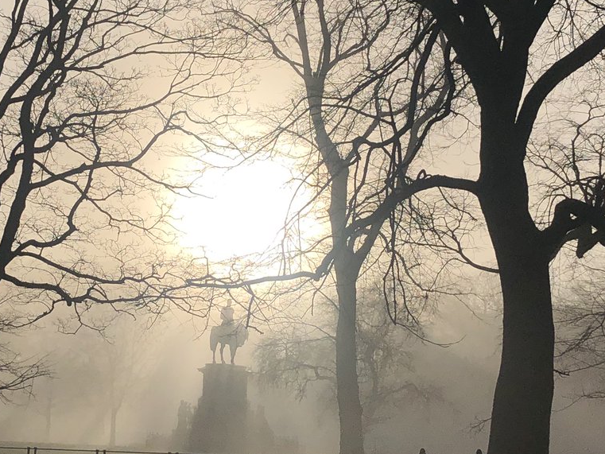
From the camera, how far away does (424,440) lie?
6334 cm

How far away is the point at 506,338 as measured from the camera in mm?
15338

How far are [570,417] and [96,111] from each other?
53.4 meters

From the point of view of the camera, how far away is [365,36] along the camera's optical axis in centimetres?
1454

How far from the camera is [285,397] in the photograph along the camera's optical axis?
2637 inches

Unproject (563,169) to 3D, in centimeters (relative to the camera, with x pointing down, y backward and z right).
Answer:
(-131, -2050, 593)

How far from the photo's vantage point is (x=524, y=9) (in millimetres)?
15848

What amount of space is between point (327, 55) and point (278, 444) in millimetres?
23490

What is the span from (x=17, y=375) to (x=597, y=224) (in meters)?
24.4

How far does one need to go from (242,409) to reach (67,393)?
133 ft

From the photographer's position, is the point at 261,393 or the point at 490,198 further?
the point at 261,393

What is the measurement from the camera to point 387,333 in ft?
166

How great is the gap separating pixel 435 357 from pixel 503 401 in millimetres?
53395

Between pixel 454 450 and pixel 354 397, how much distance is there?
36462 mm

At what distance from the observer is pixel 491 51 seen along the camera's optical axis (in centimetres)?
1590

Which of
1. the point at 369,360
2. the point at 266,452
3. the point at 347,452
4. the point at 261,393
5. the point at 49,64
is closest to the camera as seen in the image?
the point at 49,64

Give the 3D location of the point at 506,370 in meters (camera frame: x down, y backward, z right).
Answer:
(2.42, -15.12, 3.44)

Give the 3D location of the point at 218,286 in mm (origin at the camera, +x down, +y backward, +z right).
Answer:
(1240, -18140, -1753)

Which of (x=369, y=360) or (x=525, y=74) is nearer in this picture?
(x=525, y=74)

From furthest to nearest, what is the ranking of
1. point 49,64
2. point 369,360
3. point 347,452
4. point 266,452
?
point 369,360, point 266,452, point 347,452, point 49,64

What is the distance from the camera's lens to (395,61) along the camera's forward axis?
14.2 metres

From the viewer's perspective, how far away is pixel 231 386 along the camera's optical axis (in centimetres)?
3574
